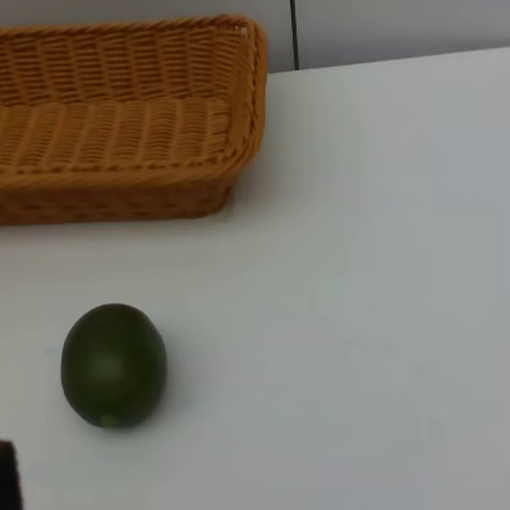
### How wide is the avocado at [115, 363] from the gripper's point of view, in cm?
5.7 centimetres

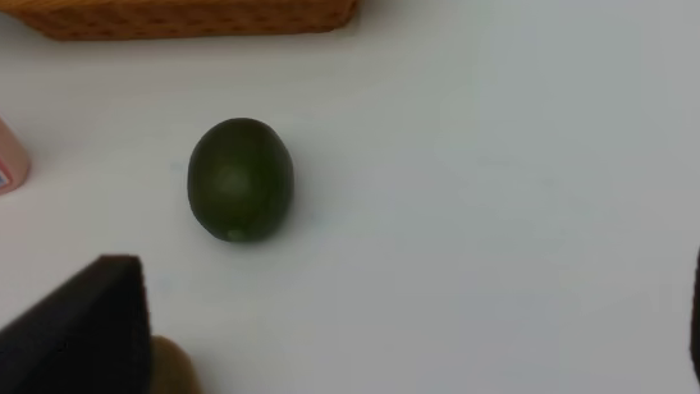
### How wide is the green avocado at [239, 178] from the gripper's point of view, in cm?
5.7 centimetres

